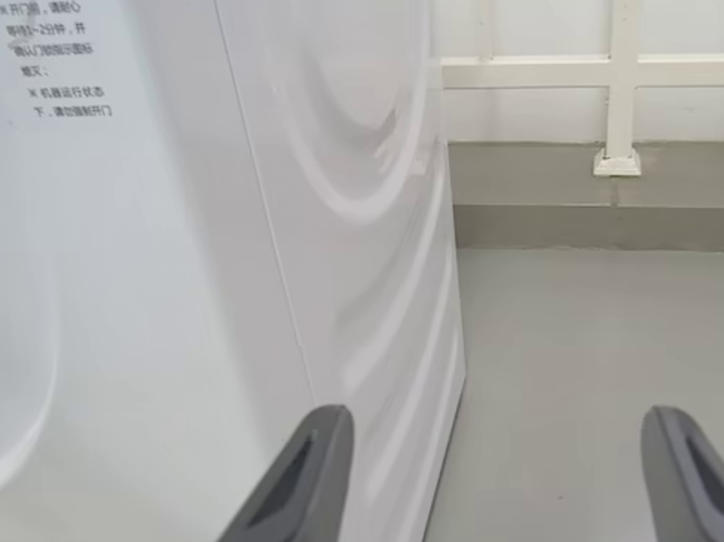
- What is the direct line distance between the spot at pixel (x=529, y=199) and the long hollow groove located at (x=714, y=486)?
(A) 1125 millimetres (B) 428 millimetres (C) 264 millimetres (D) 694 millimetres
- (A)
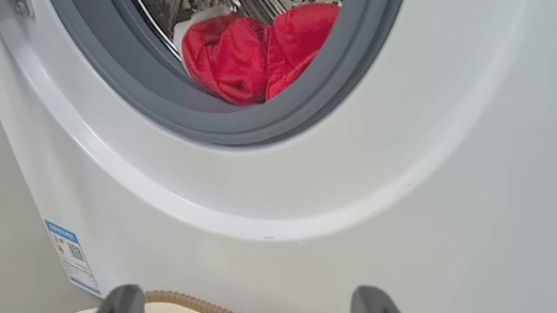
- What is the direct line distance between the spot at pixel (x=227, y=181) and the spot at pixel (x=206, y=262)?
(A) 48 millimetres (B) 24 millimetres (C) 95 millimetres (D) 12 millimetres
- (C)
